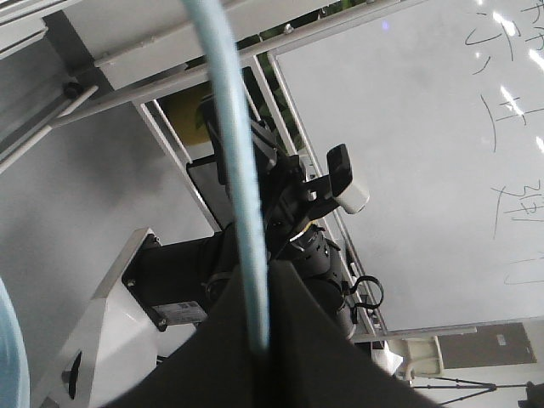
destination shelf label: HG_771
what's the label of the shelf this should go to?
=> it should go to the shelf labelled HG_771.
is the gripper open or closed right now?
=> i can't tell for sure, since it isn't clear which parts in view are its jaws.
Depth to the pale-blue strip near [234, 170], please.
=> 0.076 m
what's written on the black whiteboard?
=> the board is actually white, and the dark handwriting on it is too cut off to read clearly.
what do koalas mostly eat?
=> koalas mostly eat eucalyptus leaves.
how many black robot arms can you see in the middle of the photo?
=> at least one
